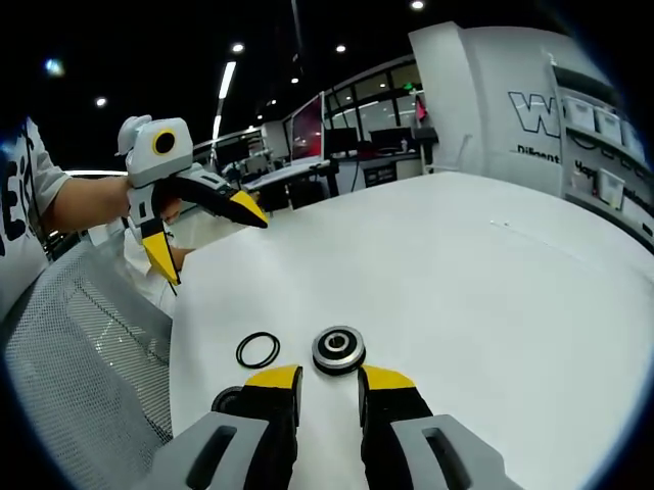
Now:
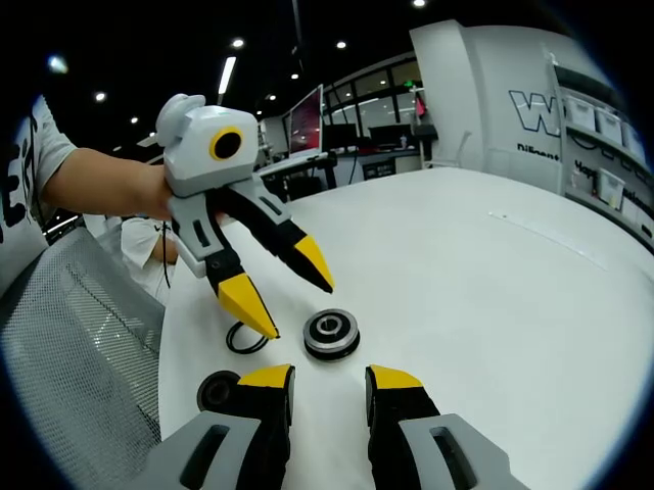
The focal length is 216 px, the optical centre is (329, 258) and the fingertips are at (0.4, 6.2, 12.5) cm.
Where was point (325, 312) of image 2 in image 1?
[332, 329]
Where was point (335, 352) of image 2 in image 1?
[343, 368]
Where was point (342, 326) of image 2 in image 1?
[349, 343]
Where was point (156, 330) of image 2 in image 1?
[160, 338]
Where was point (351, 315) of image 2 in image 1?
[357, 332]
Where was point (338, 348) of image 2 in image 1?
[345, 364]
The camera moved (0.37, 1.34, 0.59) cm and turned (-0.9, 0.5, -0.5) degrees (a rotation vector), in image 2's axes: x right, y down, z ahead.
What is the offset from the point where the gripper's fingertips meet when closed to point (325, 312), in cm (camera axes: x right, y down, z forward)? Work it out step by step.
Match in image 1: (332, 329)
Lens distortion: too large to triangulate
Depth ≈ 16.8 cm
Right of the camera = (x - centre x) · depth / focal length = (325 - 329) · 16.8 / 216 = -0.3 cm
Down from the camera = (y - centre y) · depth / focal length = (312 - 258) · 16.8 / 216 = 4.2 cm
Offset = (right, down, depth) - fingertips = (-0.3, 4.2, 16.8) - (0.4, 6.2, 12.5) = (-0.7, -2.0, 4.3) cm
Would closing now pinch that exact spot? no
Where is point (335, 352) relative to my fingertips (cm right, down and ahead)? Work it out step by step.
Match in image 1: (343, 368)
Lens distortion: too large to triangulate
Depth ≈ 14.1 cm
Right of the camera ≈ 0.4 cm
Down from the camera ≈ 6.6 cm
Offset = (right, down, depth) - fingertips = (0.4, 6.6, 14.1) - (0.4, 6.2, 12.5) = (0.0, 0.4, 1.6) cm
Would closing now pinch that exact spot? no
